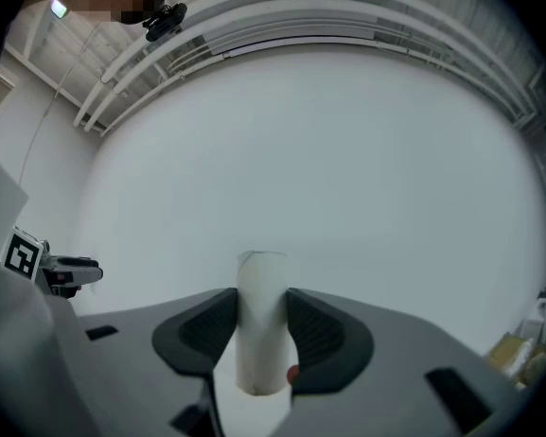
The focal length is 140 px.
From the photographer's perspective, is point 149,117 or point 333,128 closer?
point 333,128

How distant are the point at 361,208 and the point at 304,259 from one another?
0.20 meters

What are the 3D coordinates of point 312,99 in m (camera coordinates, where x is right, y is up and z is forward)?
(0.160, 0.457, 0.449)

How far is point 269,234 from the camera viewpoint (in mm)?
366

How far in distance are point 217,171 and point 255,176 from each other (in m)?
0.14

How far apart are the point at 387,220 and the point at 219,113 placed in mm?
733

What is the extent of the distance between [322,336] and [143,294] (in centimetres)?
67.3

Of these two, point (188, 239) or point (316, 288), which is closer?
point (316, 288)

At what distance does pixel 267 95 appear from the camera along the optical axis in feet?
1.62

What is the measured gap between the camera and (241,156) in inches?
17.11

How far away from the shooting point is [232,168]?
1.409ft

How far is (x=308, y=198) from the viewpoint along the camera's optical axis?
36.8 cm

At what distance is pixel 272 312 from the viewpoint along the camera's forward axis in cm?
10.2

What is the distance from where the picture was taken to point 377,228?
1.055ft

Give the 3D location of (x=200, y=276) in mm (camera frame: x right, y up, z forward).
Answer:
(-213, -173, 375)

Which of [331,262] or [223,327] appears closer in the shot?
[223,327]

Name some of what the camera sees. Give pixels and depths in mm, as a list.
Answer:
- empty cardboard tube (263,282): 105 mm

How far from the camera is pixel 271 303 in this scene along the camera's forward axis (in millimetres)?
103
